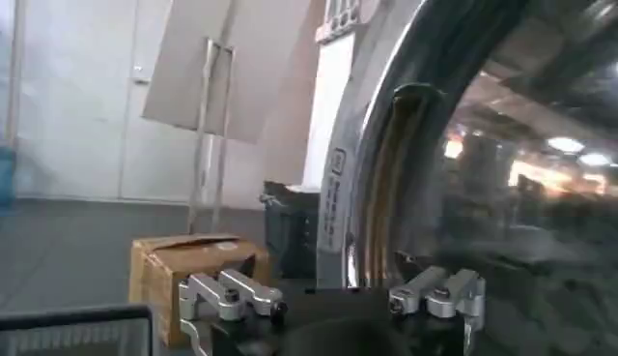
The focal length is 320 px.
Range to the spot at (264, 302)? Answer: It's roughly 12.9 cm from the lens.
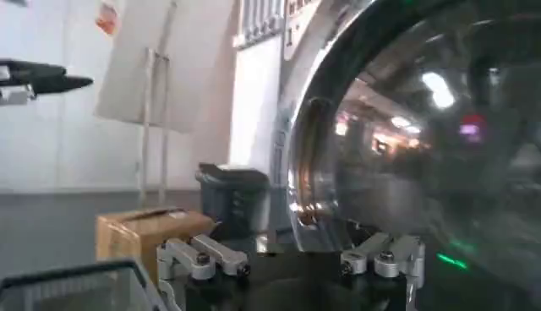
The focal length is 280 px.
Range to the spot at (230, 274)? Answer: It's roughly 13.3 cm from the lens.
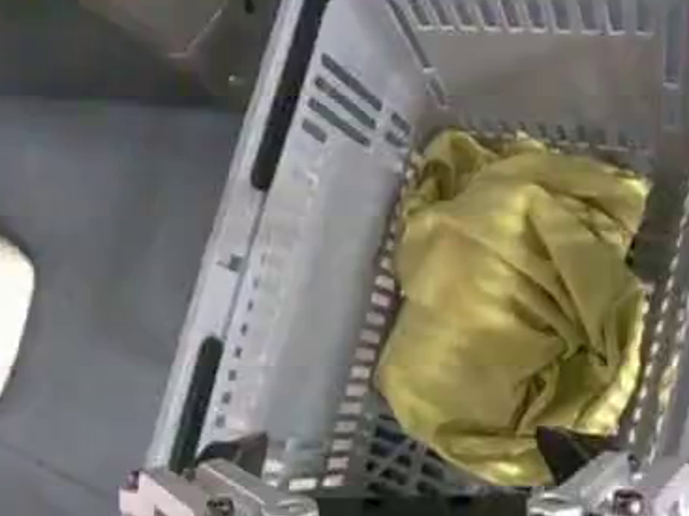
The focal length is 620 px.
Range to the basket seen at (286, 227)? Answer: It's roughly 43.5 cm from the lens.
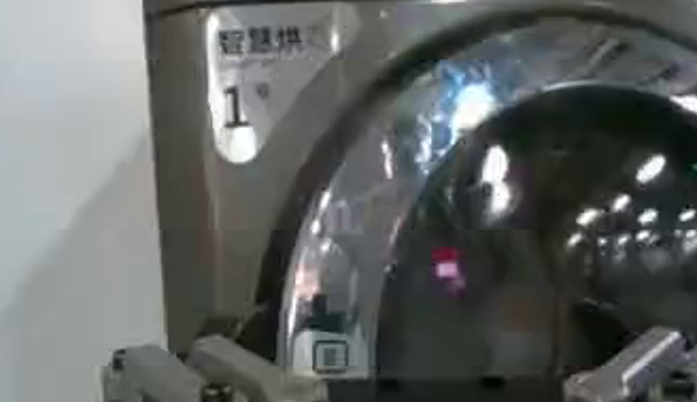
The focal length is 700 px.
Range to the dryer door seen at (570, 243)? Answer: It's roughly 63.2 cm from the lens.
